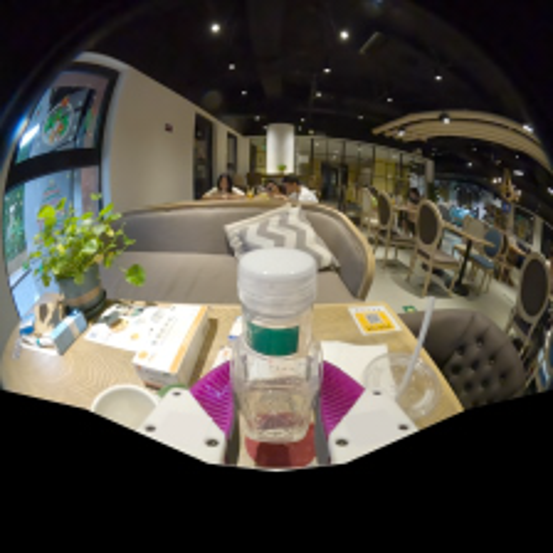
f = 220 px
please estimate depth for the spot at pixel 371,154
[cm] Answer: 504.9 centimetres
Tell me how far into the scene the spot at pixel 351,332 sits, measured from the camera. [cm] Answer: 39.3 centimetres
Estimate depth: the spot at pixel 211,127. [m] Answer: 3.418 metres
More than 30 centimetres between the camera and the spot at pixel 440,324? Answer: yep
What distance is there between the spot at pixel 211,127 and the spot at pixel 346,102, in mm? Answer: 2854 millimetres
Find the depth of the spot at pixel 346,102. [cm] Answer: 318.0 centimetres
